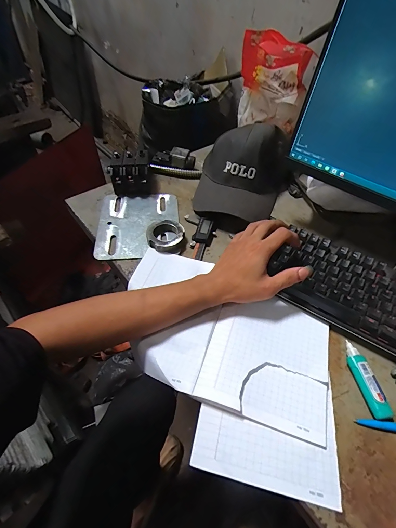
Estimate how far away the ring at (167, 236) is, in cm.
48.8
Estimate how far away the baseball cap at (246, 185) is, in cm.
54.1
